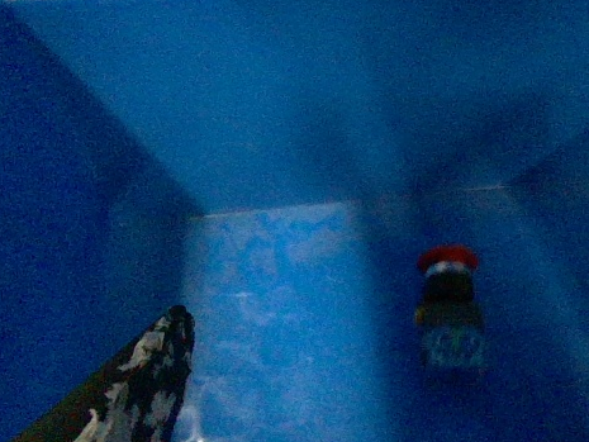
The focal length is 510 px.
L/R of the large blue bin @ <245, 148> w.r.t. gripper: Left
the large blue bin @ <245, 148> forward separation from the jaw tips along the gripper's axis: 9 inches
